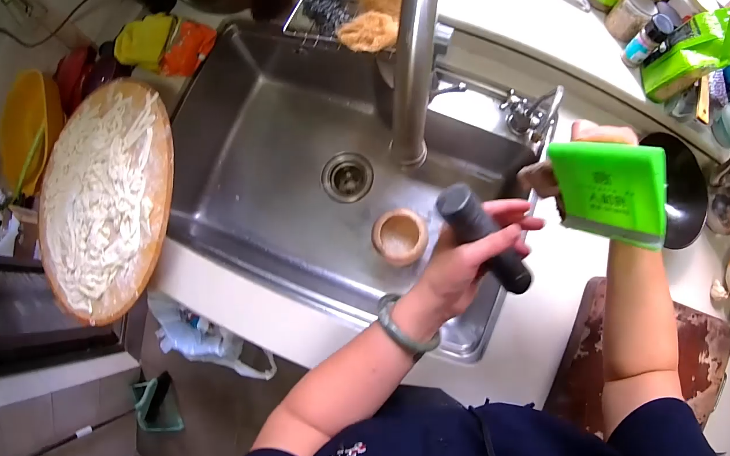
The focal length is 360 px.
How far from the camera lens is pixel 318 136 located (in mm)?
785

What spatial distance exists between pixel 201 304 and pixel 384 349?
1.262ft

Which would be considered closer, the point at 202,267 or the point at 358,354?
the point at 358,354

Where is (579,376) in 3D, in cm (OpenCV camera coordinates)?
(29.7, 21.7, 40.8)

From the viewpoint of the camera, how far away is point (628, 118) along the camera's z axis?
0.478m

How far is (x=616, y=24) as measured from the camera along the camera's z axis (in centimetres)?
40.9

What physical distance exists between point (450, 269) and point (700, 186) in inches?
19.61

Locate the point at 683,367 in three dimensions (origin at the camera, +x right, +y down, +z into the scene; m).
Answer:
(0.540, 0.252, 0.395)

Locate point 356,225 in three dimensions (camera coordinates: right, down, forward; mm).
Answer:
(-18, -6, 760)

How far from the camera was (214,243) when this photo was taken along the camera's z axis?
0.740 meters

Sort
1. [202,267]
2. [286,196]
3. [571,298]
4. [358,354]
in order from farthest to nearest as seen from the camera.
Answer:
[286,196]
[202,267]
[571,298]
[358,354]

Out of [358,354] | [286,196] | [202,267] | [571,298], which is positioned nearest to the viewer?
[358,354]

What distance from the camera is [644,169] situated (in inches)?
6.92

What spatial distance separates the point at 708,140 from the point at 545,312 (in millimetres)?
441

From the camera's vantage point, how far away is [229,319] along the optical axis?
54.3cm

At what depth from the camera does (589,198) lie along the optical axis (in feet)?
0.792

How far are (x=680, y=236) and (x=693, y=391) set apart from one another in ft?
1.004

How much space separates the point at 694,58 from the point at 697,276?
15.98 inches

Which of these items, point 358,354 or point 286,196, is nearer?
point 358,354

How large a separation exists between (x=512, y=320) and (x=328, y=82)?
2.126ft

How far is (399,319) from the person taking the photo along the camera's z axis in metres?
0.319

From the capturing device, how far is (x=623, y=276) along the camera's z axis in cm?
28.5
